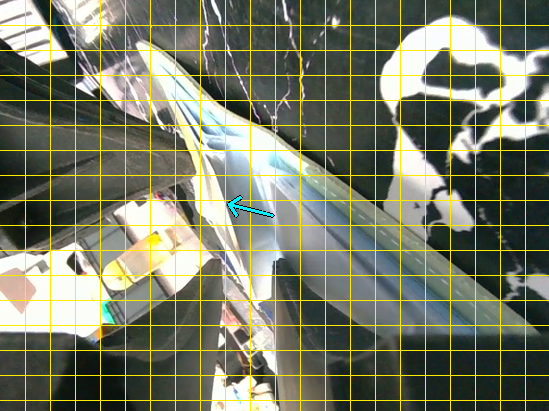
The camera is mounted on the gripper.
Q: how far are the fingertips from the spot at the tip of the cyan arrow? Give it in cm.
2.4 centimetres.
